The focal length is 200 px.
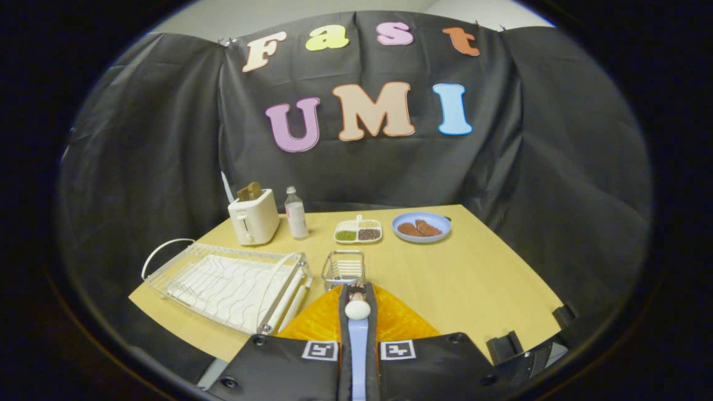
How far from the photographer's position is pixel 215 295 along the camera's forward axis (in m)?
0.368

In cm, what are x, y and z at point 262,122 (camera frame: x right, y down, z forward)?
(-47.6, -45.8, 88.4)

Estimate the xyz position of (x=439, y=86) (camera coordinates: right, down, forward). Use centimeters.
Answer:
(38.1, -61.0, 74.0)

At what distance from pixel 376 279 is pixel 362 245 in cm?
15.4

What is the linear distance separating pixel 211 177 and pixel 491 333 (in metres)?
1.328

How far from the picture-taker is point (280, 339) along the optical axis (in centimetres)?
6.3

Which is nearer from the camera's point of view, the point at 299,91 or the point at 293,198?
the point at 293,198

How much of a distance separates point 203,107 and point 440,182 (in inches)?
52.66

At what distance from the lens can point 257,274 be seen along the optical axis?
45.9 centimetres

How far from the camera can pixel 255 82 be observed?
2.653ft

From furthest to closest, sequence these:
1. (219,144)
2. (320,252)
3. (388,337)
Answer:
(219,144)
(320,252)
(388,337)

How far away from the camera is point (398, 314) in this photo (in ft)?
0.312

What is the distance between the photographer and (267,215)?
0.656m

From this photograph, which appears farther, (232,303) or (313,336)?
(232,303)

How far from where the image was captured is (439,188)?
0.868 m

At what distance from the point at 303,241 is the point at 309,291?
237 millimetres

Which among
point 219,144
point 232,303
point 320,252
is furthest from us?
point 219,144

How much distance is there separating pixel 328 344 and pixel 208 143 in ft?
3.963

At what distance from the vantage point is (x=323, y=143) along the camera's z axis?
0.891 metres

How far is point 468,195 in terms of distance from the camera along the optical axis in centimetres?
86.4

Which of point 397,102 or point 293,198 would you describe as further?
point 397,102

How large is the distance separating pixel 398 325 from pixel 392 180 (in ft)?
2.809

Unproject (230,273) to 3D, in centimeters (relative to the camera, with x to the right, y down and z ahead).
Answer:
(-35.7, 23.2, 45.7)
